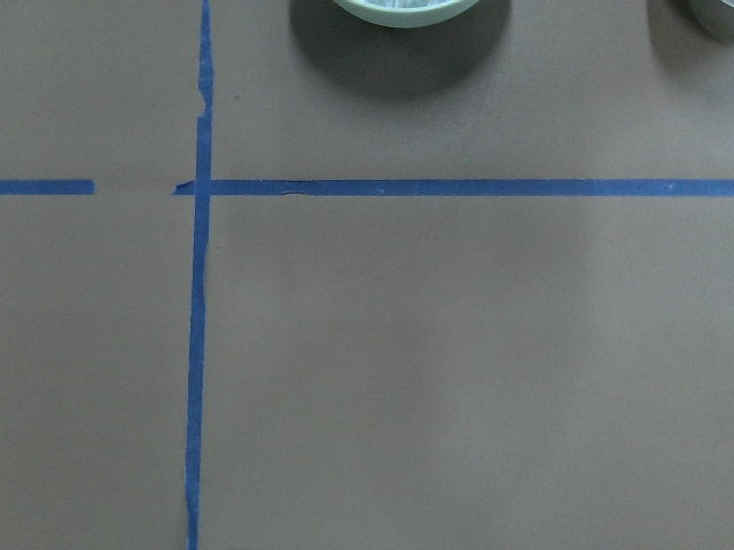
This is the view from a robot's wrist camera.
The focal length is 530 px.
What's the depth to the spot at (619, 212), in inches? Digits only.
12.4
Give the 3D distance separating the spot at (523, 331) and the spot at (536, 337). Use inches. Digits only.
0.3
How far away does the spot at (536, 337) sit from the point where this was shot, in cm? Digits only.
31.6
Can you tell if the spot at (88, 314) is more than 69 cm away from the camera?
nope
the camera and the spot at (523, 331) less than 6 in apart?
nope
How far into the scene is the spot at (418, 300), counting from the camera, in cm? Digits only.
32.2
